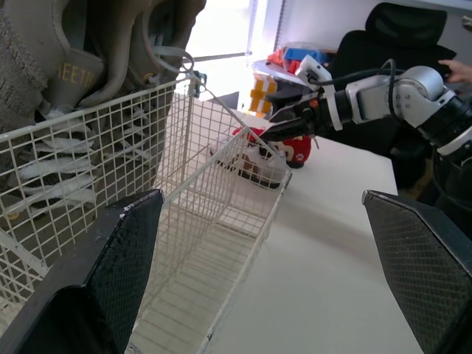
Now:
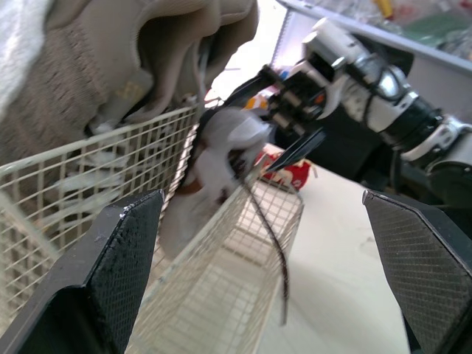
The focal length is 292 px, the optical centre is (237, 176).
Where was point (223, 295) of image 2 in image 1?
[216, 269]
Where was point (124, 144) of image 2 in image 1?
[82, 129]
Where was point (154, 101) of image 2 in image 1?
[106, 83]
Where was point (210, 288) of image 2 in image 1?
[203, 263]
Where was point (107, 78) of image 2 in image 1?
[40, 63]
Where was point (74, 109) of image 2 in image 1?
[15, 97]
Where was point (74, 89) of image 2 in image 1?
[9, 77]
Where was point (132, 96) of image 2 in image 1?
[80, 80]
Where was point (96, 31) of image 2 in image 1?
[19, 16]
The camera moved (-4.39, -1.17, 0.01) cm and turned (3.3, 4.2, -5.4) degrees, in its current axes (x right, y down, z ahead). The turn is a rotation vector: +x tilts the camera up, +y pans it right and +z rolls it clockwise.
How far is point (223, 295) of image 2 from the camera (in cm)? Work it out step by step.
In image 1: (216, 269)
Lens distortion: small
Corrected for the turn = (216, 269) rotated by (-3.3, -4.2, 5.4) degrees = (184, 285)
Disparity in x = 184 - 223 = -39 px
Pixels from centre = 184 - 237 = -53 px
Depth = (focal length * move right - pixels from centre * move ahead) / disparity = (292 * (-4.39) - (-53) * 0.01) / (-39) = (-1281.88 - (-0.53)) / (-39) = -1281.35 / (-39) = 32.9 cm
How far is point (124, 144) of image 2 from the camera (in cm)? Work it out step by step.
In image 1: (82, 129)
Lens distortion: small
Corrected for the turn = (82, 129) rotated by (-3.3, -4.2, 5.4) degrees = (60, 129)
Disparity in x = 60 - 124 = -64 px
Pixels from centre = 60 - 237 = -177 px
Depth = (focal length * move right - pixels from centre * move ahead) / disparity = (292 * (-4.39) - (-177) * 0.01) / (-64) = (-1281.88 - (-1.77)) / (-64) = -1280.11 / (-64) = 20.0 cm
